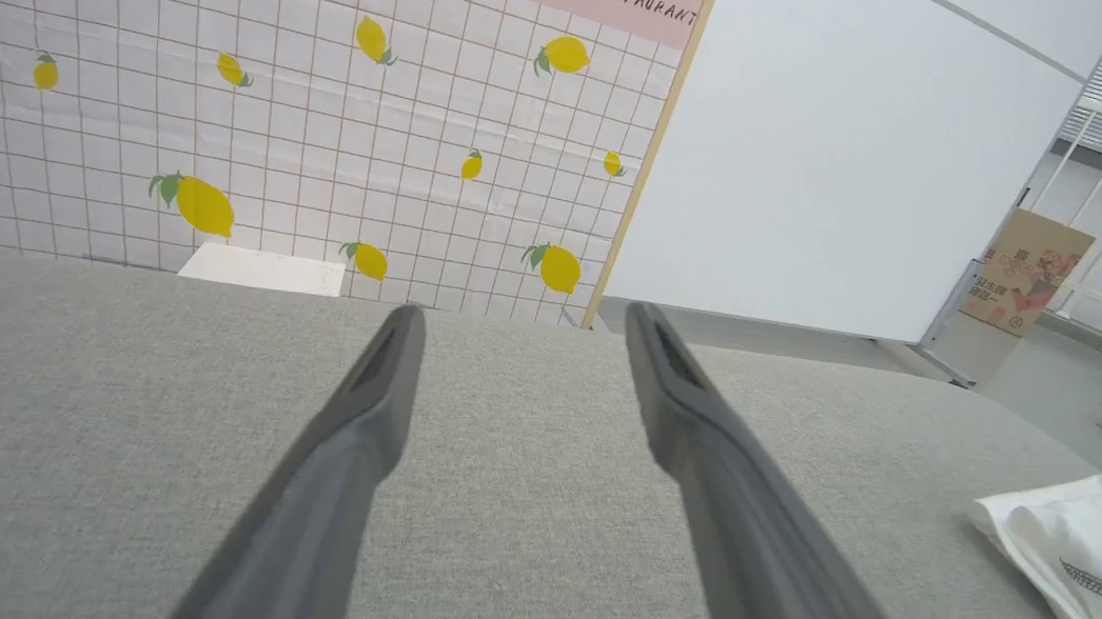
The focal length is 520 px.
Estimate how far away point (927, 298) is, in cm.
146.0
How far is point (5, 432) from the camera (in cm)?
21.0
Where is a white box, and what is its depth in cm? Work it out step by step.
Pixel: (264, 268)
Opposite edges: (189, 257), (341, 283)
Size in the image = √((341 − 189)² + (283 − 257)²) = 154 px
Actual size ≈ 22.8 cm
Depth = focal length × actual size ÷ size in the image = 520 × 22.8 ÷ 154 = 77.0 cm
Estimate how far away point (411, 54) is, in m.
0.752
